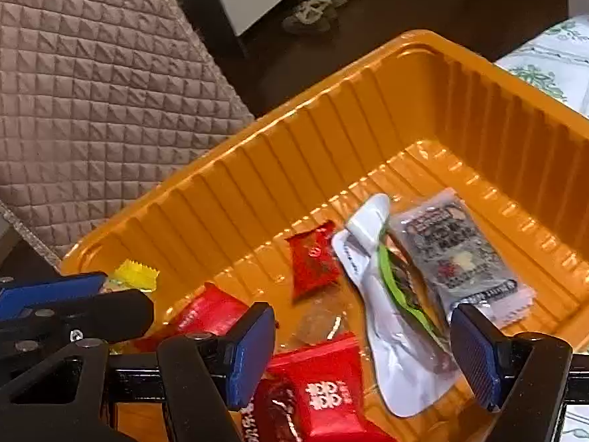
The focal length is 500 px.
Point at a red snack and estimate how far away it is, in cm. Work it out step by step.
Position in the image: (314, 264)
Opposite edges: (291, 261), (335, 257)
Size in the image = sqrt((335 - 291)^2 + (261 - 257)^2) = 44 px
Physical size ≈ 2.6 cm
Distance = focal length * physical size / size in the image = 500 * 2.6 / 44 = 29.5 cm
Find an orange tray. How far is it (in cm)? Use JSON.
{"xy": [580, 213], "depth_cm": 23.9}
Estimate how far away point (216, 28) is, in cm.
187.2
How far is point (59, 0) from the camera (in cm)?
54.8
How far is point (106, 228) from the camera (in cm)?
26.0
